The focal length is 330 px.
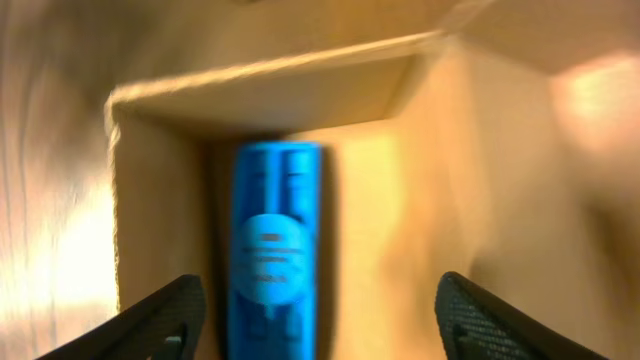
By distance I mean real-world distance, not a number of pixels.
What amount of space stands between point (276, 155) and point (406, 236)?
3.97 inches

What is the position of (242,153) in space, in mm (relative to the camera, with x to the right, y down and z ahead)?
(-48, -16, 209)

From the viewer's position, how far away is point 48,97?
0.811ft

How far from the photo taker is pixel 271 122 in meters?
0.194

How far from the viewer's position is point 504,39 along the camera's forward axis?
0.745 ft

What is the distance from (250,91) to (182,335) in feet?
0.331

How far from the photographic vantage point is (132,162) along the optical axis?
0.483 ft

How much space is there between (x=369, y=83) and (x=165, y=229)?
12.9 cm

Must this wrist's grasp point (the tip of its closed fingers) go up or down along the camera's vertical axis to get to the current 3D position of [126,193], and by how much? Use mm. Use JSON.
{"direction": "up", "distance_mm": 28}

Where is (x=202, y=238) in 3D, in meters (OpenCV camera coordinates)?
(-0.073, 0.038, 0.207)

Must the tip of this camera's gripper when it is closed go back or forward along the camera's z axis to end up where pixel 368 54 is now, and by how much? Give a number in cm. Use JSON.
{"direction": "forward", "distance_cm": 4.0}

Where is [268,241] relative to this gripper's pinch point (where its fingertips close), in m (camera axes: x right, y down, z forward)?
(-0.029, 0.003, 0.103)

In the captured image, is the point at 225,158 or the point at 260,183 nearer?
the point at 260,183

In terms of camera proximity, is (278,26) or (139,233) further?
(278,26)

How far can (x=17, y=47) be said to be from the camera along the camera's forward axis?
0.830ft

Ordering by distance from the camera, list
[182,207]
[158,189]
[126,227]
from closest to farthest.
[126,227] → [158,189] → [182,207]

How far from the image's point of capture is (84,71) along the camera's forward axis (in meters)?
0.247

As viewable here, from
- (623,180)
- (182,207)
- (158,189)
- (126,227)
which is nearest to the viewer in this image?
(126,227)

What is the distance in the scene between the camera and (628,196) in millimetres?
210

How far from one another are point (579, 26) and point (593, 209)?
12.8cm

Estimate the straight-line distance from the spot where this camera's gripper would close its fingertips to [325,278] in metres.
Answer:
0.127

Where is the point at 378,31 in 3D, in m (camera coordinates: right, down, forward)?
(0.045, -0.107, 0.234)

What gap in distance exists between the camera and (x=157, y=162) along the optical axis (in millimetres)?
166

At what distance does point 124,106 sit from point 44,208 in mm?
164

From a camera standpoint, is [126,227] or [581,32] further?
[581,32]

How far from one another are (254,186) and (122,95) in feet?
0.302

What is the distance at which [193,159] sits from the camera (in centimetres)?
20.4
